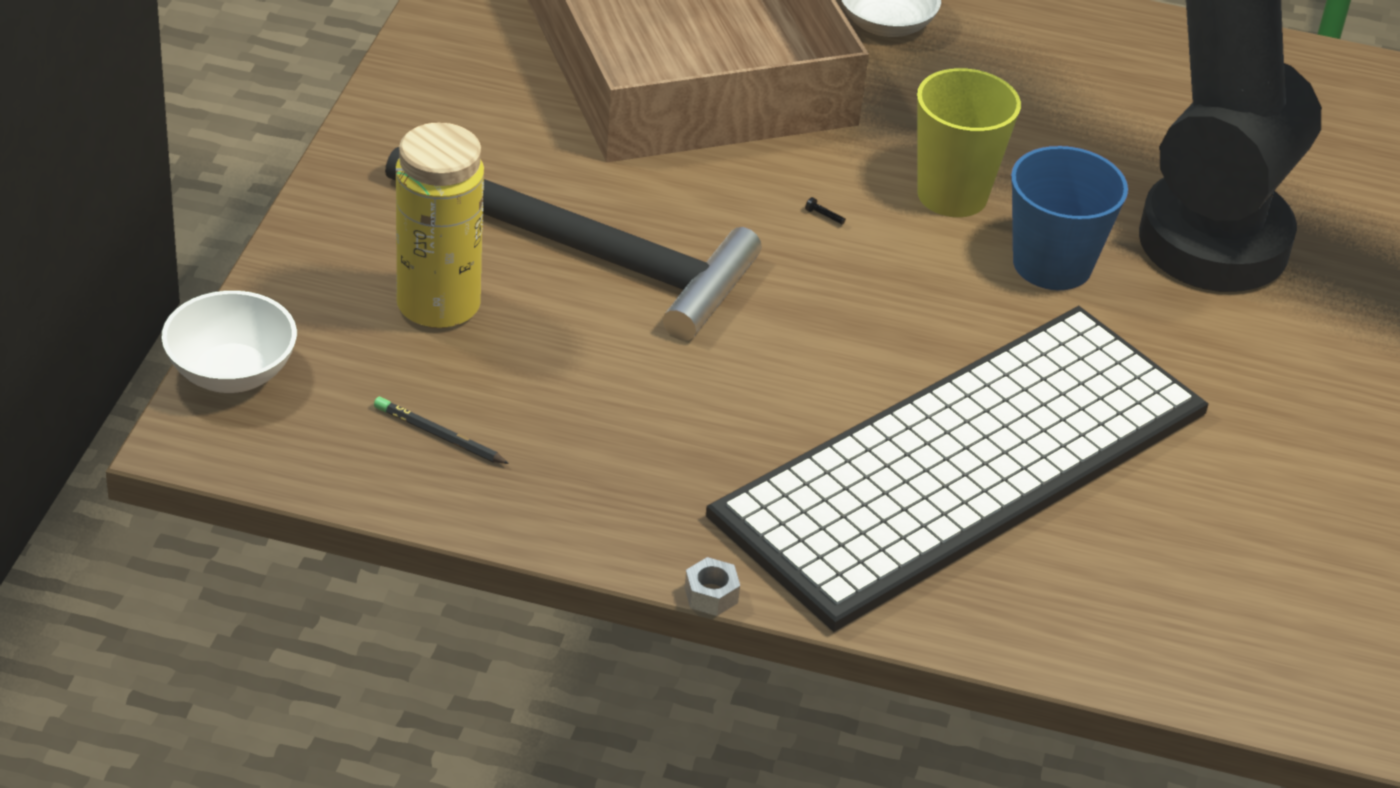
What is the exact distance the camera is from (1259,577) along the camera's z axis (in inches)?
72.10

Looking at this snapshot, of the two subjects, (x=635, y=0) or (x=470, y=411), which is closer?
(x=470, y=411)

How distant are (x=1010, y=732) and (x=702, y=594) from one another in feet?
2.769

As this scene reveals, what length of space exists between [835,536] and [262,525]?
0.383 metres

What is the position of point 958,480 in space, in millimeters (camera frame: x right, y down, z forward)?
(176, 59, 1859)

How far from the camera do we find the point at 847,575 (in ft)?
5.844

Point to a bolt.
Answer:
(823, 210)

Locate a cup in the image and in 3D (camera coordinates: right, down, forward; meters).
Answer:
(1063, 214), at (0.275, -0.136, 2.065)

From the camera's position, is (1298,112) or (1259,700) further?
(1298,112)

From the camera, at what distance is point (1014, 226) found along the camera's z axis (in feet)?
6.643

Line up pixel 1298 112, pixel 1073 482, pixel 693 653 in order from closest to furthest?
pixel 1073 482, pixel 1298 112, pixel 693 653

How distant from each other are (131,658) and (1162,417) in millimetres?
1066

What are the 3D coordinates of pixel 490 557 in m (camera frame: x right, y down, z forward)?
(-0.138, 0.108, 1.793)

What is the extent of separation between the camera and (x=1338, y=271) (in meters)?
2.079

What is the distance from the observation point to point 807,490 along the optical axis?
1.837 meters

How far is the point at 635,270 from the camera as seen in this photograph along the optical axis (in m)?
2.007

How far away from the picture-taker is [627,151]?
2111 millimetres

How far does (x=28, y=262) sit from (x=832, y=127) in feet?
2.555

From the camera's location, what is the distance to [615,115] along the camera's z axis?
2.083 metres
